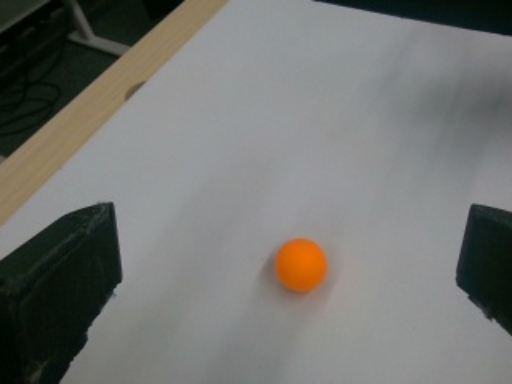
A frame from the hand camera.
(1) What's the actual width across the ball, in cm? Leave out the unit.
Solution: 4.0
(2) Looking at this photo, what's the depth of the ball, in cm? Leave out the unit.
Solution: 25.6
